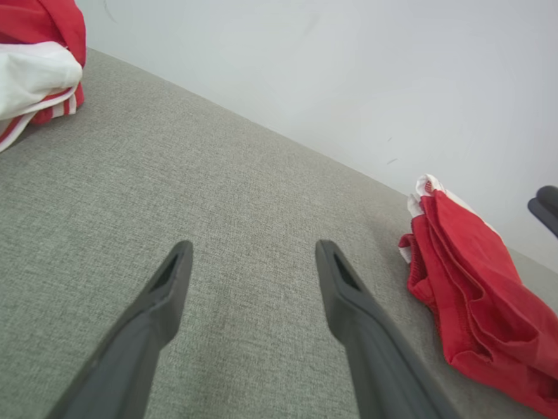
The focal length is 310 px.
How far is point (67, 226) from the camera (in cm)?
15.9
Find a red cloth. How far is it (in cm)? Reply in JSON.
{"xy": [505, 343], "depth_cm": 18.8}
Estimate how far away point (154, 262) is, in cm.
16.6
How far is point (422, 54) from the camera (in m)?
0.488
